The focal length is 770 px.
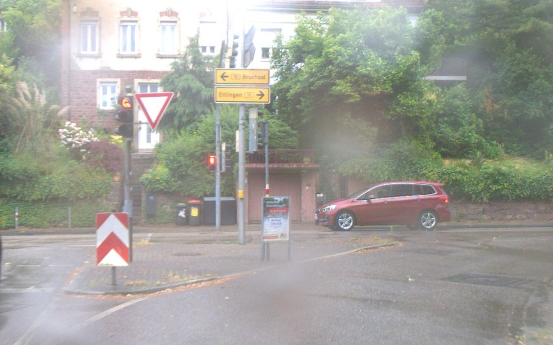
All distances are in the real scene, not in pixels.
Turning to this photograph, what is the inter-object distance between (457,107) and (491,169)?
5126mm

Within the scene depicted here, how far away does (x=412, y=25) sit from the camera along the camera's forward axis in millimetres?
43170

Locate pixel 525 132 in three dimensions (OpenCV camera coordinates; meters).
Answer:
(12.98, -1.96, 41.50)

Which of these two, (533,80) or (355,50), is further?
(533,80)

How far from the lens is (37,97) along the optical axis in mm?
35377

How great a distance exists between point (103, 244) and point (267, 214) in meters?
5.05

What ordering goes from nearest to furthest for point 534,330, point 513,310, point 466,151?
point 534,330
point 513,310
point 466,151

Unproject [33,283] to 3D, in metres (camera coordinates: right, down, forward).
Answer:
(-3.62, 1.57, 11.23)

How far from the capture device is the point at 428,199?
85.7 ft

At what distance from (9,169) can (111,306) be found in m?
24.3

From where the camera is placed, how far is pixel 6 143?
3380 centimetres

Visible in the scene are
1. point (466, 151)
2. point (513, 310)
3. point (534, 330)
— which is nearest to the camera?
point (534, 330)

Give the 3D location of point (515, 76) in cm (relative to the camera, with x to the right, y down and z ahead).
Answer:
(1180, -455, 3936)

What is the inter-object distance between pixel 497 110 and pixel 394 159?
25.8 feet

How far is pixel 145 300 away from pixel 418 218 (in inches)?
638

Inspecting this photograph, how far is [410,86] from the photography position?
3580 centimetres

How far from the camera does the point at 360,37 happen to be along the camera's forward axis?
35.4 metres

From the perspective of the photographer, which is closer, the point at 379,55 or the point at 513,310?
the point at 513,310

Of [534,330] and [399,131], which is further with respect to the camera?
[399,131]

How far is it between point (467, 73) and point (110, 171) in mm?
21403

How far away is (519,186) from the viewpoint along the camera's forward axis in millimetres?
34355

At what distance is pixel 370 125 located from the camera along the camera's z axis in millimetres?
35006

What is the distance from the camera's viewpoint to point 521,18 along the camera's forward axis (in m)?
39.9
